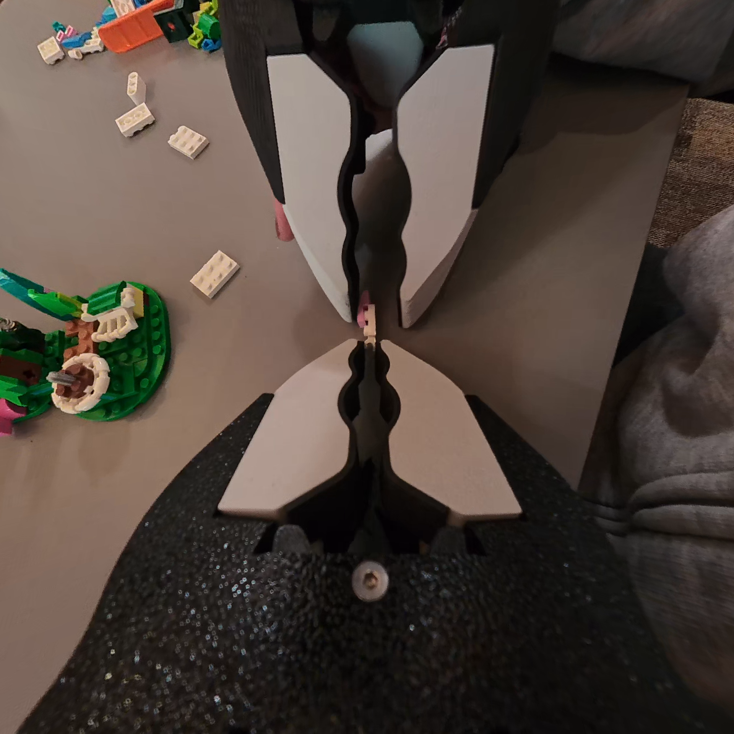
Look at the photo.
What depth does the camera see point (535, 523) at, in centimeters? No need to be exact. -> 6cm.
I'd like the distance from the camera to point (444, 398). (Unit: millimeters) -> 94mm.
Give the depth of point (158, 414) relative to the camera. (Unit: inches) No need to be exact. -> 6in.
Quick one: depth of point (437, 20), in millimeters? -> 83mm.
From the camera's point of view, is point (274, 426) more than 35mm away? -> Yes.
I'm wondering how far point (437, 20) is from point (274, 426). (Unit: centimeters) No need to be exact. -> 12cm.
